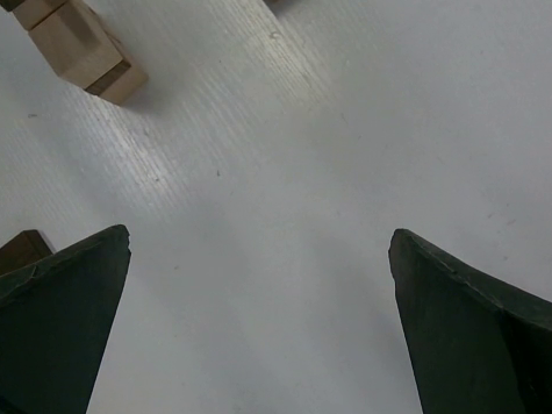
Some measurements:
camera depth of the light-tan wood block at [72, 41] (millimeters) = 238
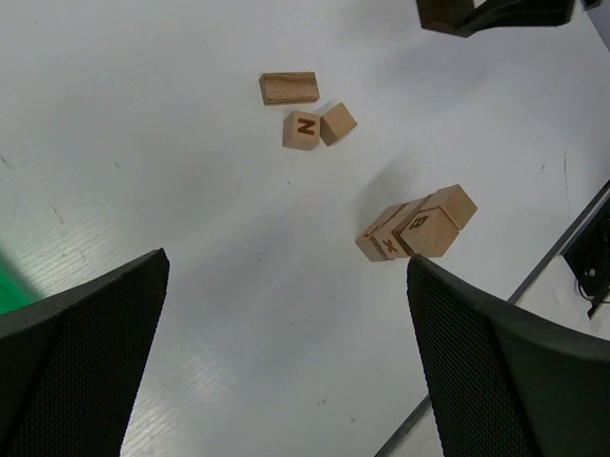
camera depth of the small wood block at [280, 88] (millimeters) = 427
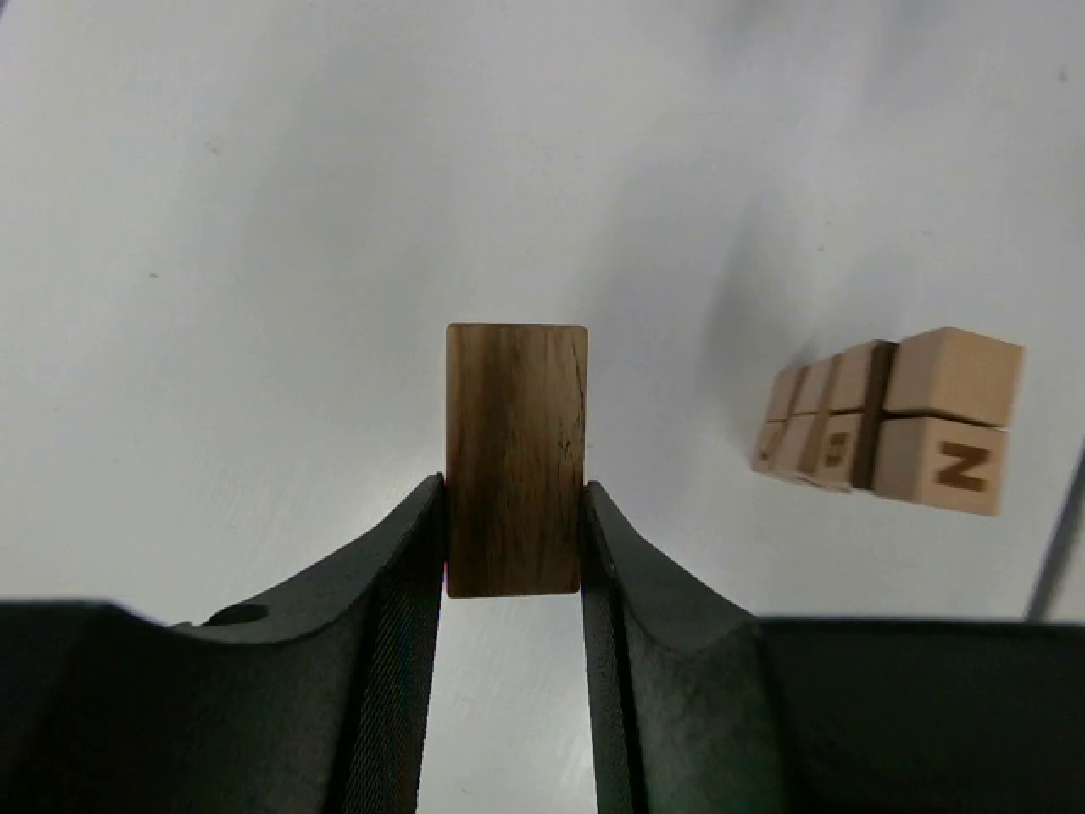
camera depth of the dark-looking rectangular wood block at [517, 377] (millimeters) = 138
